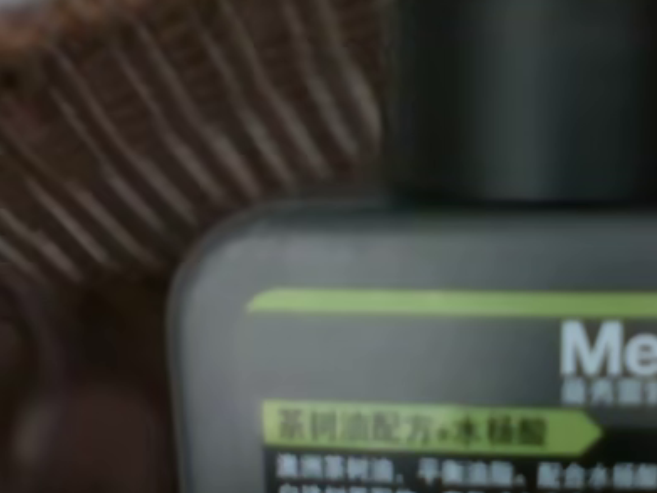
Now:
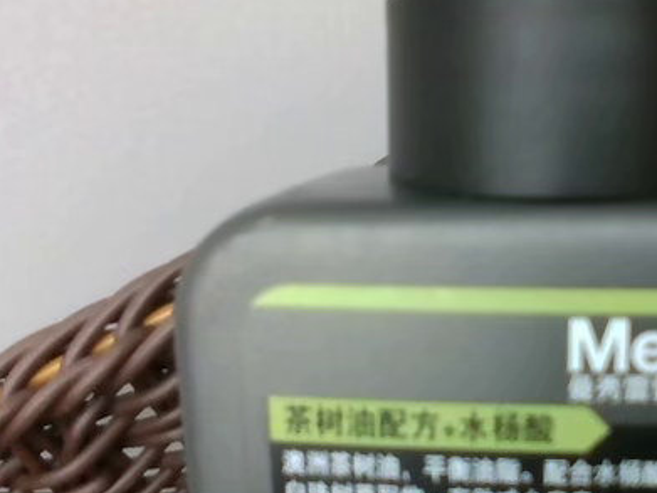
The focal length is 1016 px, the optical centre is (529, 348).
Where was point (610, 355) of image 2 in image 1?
moved
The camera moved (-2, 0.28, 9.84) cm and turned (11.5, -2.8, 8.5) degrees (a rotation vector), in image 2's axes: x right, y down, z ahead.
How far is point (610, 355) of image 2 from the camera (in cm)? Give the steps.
Match in image 1: it moved, so can't triangulate
Depth by eye ≈ 7.2 cm
